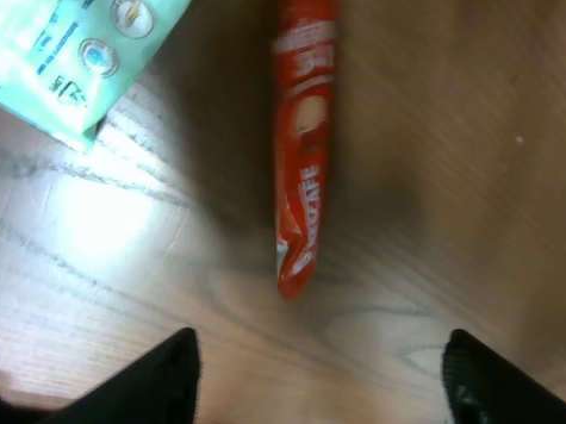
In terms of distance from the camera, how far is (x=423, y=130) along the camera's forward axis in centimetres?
19.0

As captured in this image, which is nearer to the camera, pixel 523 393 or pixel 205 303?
pixel 523 393

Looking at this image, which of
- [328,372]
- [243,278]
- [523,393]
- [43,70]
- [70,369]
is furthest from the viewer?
[328,372]

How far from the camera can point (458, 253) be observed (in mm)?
250

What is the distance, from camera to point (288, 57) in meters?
0.15

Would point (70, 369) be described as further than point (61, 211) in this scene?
Yes

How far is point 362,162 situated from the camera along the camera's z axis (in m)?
0.20

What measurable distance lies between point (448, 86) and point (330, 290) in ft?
0.47

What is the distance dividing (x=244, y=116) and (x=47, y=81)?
72 millimetres

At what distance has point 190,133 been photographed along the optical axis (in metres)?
0.17

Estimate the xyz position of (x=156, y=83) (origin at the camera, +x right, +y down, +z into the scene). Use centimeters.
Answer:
(-5.0, -5.2, 16.1)

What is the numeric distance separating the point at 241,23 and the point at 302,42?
0.03 m

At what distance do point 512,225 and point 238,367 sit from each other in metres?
0.22

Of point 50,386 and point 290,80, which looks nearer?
point 290,80

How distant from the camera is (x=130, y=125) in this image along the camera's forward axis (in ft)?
0.56

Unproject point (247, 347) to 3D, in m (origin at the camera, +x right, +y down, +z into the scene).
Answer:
(-0.024, 0.095, 0.273)

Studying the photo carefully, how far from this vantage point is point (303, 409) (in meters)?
0.34

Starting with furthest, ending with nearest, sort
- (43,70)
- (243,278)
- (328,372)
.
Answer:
(328,372) > (243,278) > (43,70)

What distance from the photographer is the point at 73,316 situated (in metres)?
0.23

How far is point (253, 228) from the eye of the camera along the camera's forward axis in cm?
21.2

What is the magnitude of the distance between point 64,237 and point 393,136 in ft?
0.56

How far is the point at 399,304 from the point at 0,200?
0.783ft

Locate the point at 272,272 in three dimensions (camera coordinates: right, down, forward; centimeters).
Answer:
(-0.6, 3.6, 23.4)
